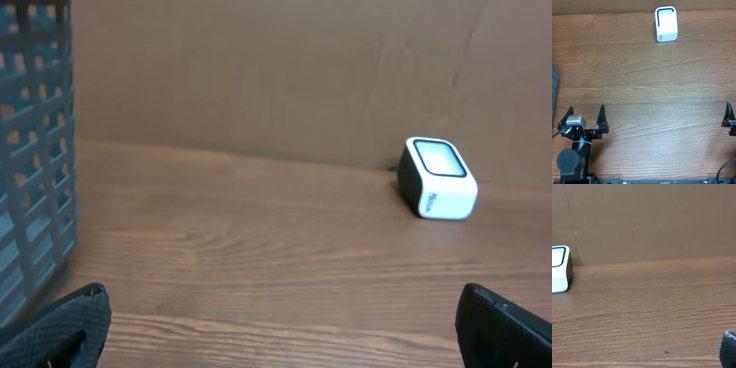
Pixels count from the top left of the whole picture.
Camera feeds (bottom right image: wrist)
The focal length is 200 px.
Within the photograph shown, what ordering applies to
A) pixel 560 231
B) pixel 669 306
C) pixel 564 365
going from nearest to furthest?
pixel 564 365, pixel 669 306, pixel 560 231

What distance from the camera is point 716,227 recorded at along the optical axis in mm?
598

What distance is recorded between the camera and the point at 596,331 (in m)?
0.359

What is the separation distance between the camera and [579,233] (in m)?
0.584

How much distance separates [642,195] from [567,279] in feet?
1.008

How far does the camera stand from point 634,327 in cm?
36.4

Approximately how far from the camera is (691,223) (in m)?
0.589

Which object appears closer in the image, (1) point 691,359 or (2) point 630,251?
(1) point 691,359

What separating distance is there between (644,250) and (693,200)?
20.0 cm

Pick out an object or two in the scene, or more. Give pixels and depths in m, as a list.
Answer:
- brown cardboard wall (675, 211): 0.570 m

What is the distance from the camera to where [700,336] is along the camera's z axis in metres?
0.338

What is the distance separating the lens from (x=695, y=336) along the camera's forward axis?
339 millimetres

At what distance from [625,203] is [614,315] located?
12.92 inches

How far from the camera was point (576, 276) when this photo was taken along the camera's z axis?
1.843ft

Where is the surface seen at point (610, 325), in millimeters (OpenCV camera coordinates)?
(-64, 94, 371)

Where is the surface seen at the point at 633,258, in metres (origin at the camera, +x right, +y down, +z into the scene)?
(-0.034, -0.055, 0.631)

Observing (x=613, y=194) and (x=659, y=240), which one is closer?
(x=613, y=194)

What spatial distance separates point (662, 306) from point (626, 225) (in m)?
0.286
